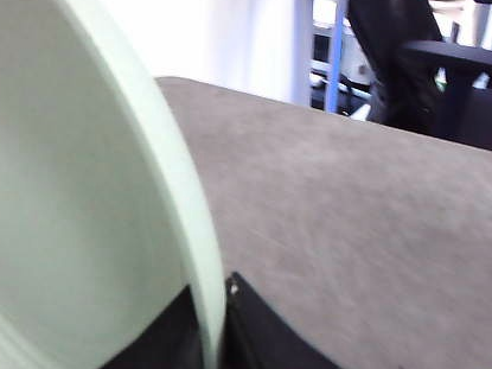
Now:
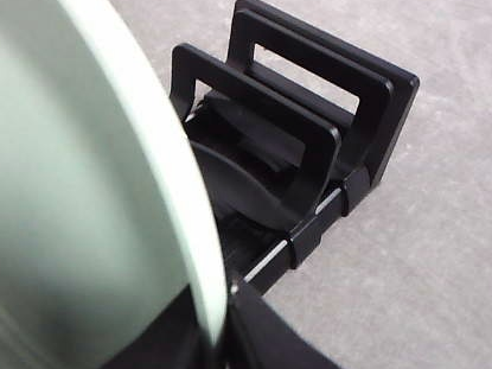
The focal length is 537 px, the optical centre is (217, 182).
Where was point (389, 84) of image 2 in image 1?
hidden
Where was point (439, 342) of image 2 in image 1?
out of view
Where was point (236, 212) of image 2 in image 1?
out of view
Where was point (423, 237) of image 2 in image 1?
out of view
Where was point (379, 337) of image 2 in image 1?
out of view
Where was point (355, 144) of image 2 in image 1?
hidden
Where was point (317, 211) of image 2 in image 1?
out of view
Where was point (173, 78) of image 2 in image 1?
hidden
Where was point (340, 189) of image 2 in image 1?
out of view
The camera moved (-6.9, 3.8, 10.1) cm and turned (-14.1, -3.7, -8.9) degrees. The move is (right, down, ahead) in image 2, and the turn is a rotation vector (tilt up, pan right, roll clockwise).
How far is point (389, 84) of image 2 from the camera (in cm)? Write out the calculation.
In image 1: hidden, so can't triangulate
Estimated depth ~ 27.7 cm
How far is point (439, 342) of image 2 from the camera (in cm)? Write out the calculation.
In image 1: out of view, so can't triangulate
Estimated depth ~ 26.2 cm
